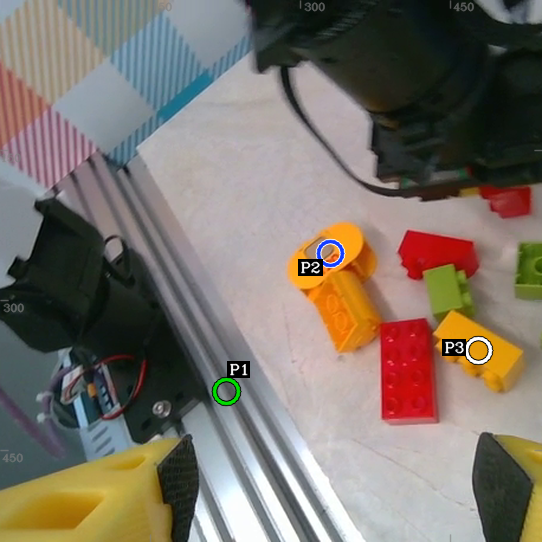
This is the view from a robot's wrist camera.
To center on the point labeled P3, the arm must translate right.
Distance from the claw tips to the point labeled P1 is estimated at 28.3 centimetres.
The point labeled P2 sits 25.0 centimetres from the gripper's fingertips.
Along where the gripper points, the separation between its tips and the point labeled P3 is 15.3 centimetres.
